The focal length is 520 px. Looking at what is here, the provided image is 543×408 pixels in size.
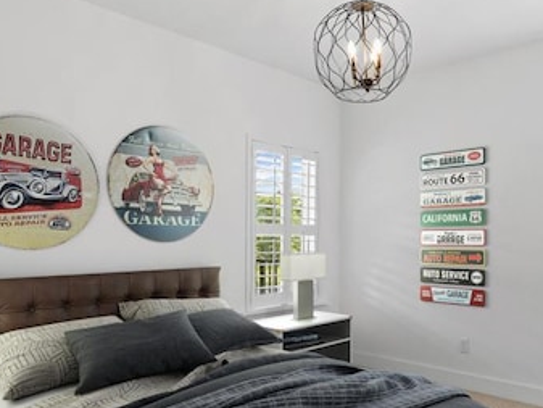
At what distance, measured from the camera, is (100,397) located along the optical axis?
7.81 feet

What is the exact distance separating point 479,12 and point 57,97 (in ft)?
8.85

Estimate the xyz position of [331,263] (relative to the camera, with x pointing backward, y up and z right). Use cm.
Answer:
(-502, -58, 59)

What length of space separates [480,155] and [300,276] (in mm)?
1744

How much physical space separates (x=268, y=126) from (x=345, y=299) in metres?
1.84

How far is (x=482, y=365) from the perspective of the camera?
13.1 ft

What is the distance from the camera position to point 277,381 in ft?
7.30

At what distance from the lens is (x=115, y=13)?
362 centimetres

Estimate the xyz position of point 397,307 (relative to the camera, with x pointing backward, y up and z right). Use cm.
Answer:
(-463, -94, 115)

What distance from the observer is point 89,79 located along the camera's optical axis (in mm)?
3482

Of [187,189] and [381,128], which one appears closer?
[187,189]

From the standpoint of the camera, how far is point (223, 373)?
252 cm

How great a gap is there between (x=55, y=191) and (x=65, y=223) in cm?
20

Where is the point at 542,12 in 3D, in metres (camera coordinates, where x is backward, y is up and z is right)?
(-3.35, 1.24, 1.76)

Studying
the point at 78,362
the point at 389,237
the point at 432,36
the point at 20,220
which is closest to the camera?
the point at 78,362

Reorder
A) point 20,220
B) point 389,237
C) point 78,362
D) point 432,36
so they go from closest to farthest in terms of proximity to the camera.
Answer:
point 78,362
point 20,220
point 432,36
point 389,237

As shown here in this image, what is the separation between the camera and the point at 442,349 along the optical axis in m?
4.28

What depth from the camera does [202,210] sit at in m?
4.00

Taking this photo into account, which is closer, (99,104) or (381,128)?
(99,104)

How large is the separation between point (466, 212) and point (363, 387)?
2.46m

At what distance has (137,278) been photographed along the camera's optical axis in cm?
350

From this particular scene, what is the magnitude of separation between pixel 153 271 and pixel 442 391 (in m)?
2.09

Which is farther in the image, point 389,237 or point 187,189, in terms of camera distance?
point 389,237
